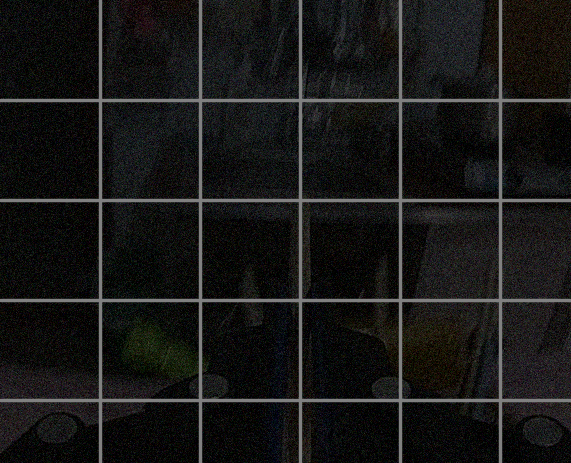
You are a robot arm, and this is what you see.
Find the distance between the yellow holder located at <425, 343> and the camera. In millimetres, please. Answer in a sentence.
Measured from the camera, the yellow holder located at <425, 343> is 293 mm away.

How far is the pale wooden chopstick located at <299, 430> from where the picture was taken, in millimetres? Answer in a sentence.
Relative to the camera, the pale wooden chopstick located at <299, 430> sits at a depth of 110 mm.

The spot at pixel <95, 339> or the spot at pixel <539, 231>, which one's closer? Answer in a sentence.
Of the spot at pixel <539, 231> and the spot at pixel <95, 339>, the shallower in depth is the spot at pixel <539, 231>.

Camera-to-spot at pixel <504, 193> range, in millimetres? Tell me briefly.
The spot at pixel <504, 193> sits 1144 mm from the camera.

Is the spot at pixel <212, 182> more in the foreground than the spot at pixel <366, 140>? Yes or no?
yes

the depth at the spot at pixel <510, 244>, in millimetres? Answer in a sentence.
From the viewpoint of this photo, the spot at pixel <510, 244> is 1176 mm away.

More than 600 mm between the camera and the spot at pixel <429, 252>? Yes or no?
yes

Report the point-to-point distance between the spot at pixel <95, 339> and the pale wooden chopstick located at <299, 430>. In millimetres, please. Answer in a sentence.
The segment joining the spot at pixel <95, 339> and the pale wooden chopstick located at <299, 430> has a length of 1696 mm.

